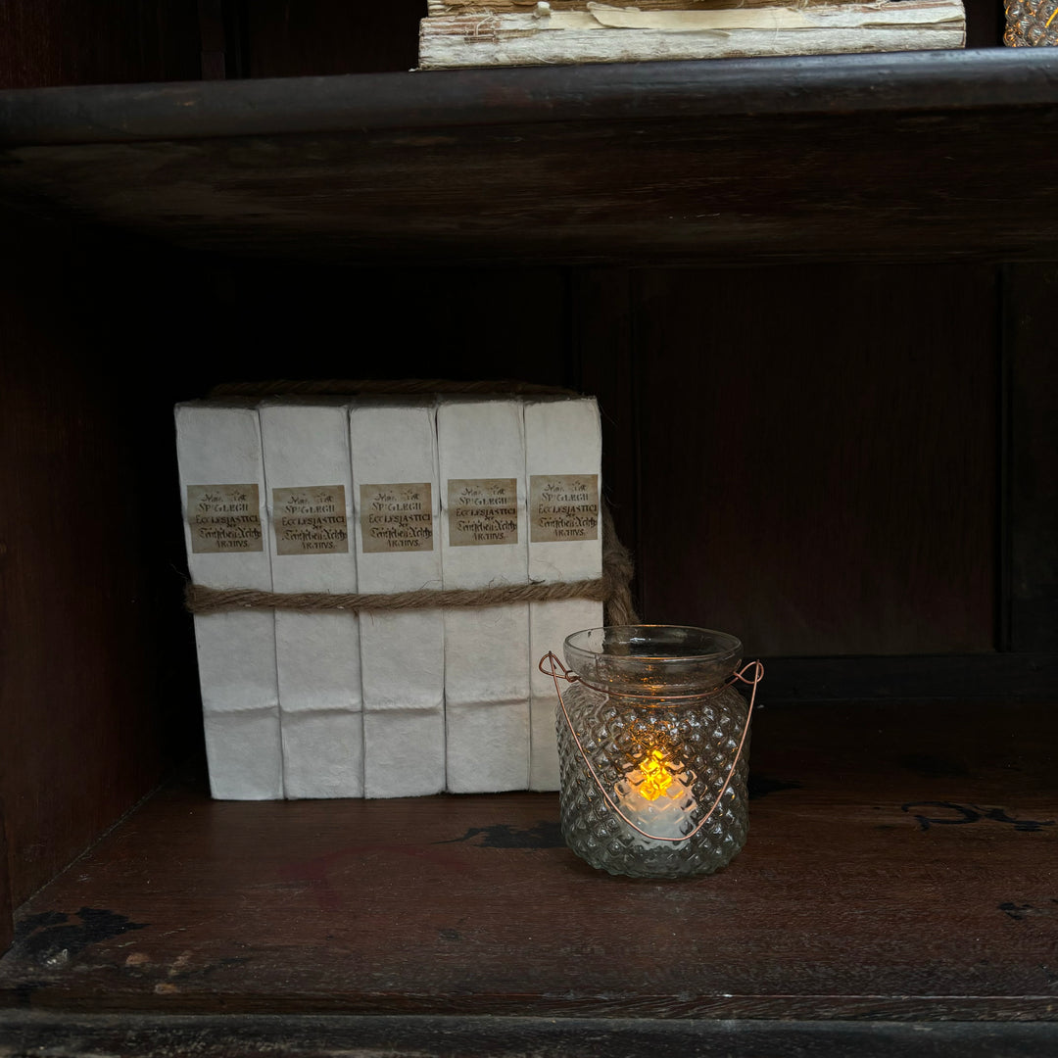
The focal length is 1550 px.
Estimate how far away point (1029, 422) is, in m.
0.941
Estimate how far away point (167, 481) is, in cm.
83.3
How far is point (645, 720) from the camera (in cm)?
72.2
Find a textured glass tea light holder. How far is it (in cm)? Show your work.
Location: (653, 747)
Edges: (646, 624), (660, 876)
Apparent size = √((660 - 646)² + (876 - 624)²) = 252 px
Physical size ≈ 11.7 cm
Depth = focal length · physical size / apparent size = 1550 · 11.7 / 252 = 72.0 cm
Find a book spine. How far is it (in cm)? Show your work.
Location: (314, 568)
Edges: (305, 400), (324, 796)
Apparent size = √((324 - 305)² + (796 - 400)²) = 396 px
Physical size ≈ 19.7 cm
Depth = focal length · physical size / apparent size = 1550 · 19.7 / 396 = 77.1 cm
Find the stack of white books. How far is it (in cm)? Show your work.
Location: (385, 543)
Edges: (264, 796), (497, 397)
Apparent size = √((497 - 264)² + (796 - 397)²) = 462 px
Physical size ≈ 23.0 cm
Depth = focal length · physical size / apparent size = 1550 · 23.0 / 462 = 77.2 cm
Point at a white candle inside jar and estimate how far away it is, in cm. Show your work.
Location: (656, 796)
Edges: (637, 762), (678, 837)
Apparent size = √((678 - 637)² + (837 - 762)²) = 85 px
Physical size ≈ 3.9 cm
Depth = focal length · physical size / apparent size = 1550 · 3.9 / 85 = 71.1 cm
